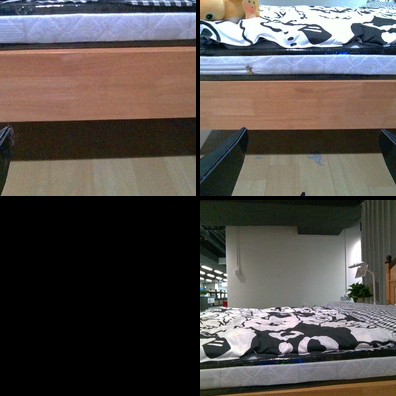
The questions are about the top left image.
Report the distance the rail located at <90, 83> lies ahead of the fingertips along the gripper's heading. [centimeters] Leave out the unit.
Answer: 34.8
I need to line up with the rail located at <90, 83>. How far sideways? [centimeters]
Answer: 0.9 to the left
